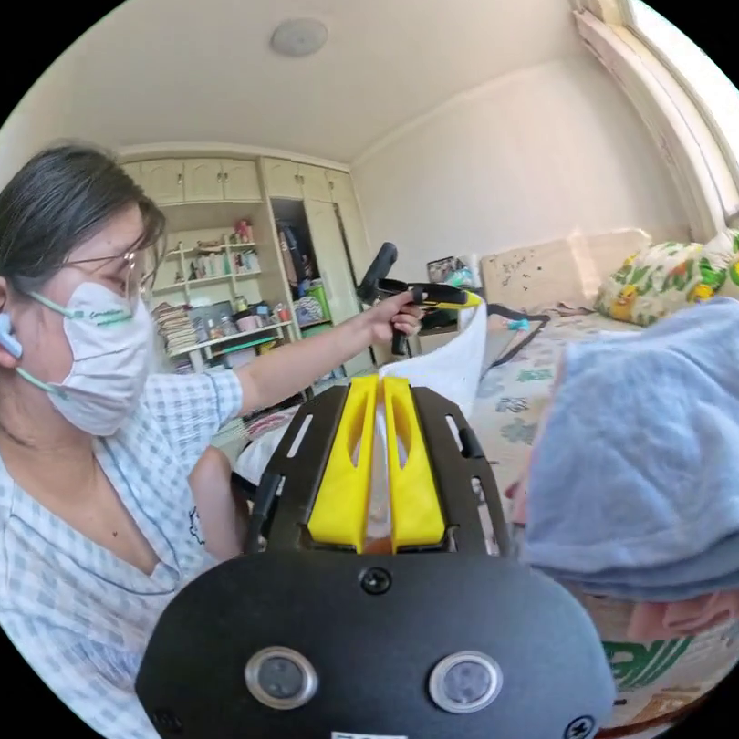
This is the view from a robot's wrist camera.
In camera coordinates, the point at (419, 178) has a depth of 99 inches.
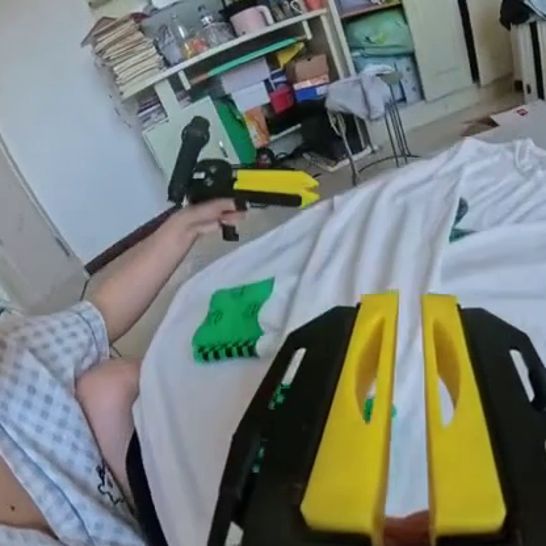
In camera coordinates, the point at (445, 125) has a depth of 85 inches.
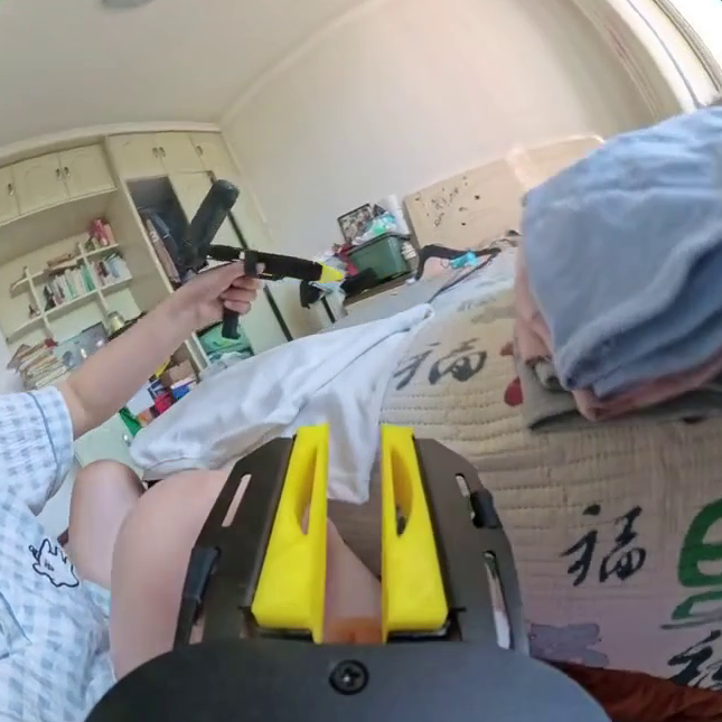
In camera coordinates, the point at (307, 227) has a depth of 119 inches.
